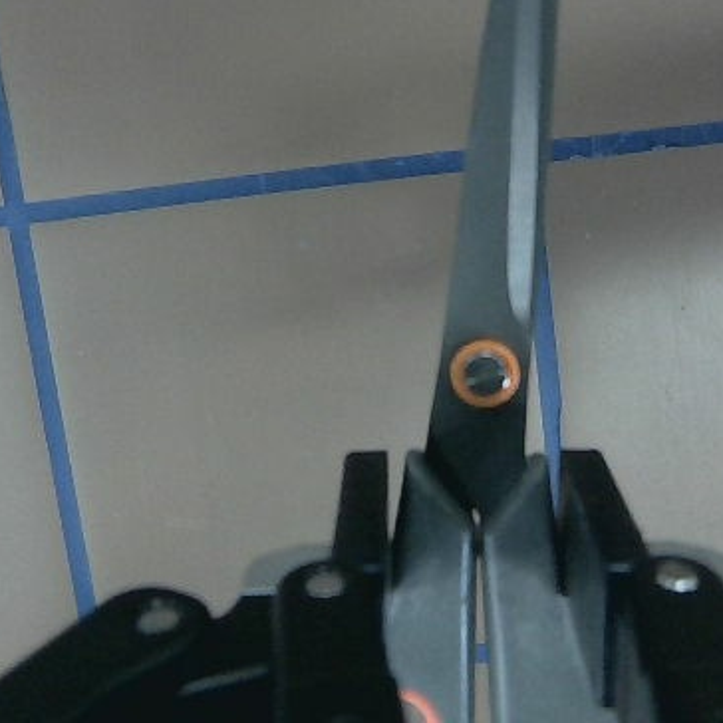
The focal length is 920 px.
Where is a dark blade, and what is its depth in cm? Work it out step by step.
Location: (477, 443)
Endpoints: (466, 161), (543, 167)
Span in pixels = √((543 − 466)² + (167 − 161)²) = 77 px
True span ≈ 1.2 cm
Depth = focal length × true span ÷ span in pixels = 920 × 1.2 ÷ 77 = 14.3 cm
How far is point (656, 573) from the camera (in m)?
0.119
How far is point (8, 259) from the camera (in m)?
0.435
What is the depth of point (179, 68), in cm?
42.1
